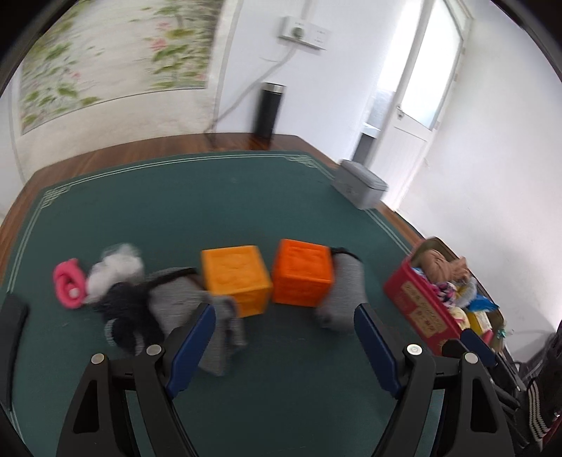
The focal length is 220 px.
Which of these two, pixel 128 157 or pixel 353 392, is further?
pixel 128 157

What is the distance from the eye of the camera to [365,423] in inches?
6.21

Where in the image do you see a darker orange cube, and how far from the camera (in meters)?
(302, 272), 0.217 meters

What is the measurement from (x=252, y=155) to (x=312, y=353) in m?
0.476

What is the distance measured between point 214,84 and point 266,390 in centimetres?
72.0

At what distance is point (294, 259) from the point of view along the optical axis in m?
0.226

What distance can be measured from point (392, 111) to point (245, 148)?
0.692 meters

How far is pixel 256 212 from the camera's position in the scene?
35.2 centimetres

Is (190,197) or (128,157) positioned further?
(128,157)

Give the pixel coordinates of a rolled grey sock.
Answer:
(342, 291)

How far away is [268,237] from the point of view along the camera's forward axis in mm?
316

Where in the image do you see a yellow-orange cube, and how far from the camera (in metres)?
(235, 277), 0.192 metres

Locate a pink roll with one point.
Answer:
(68,283)

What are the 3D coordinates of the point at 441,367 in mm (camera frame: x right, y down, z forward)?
(61, 46, 57)

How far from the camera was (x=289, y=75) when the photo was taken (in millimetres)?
558

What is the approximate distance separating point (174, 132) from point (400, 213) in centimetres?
174.5

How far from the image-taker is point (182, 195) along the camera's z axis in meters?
0.340

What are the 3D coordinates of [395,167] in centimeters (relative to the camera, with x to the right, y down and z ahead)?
(68.3, -48.9, 113.0)

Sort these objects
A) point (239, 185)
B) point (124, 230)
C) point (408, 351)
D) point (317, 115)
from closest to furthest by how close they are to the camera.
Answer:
point (408, 351) → point (124, 230) → point (239, 185) → point (317, 115)

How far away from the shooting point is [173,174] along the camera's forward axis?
0.381 meters

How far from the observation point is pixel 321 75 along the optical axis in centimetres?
59.4
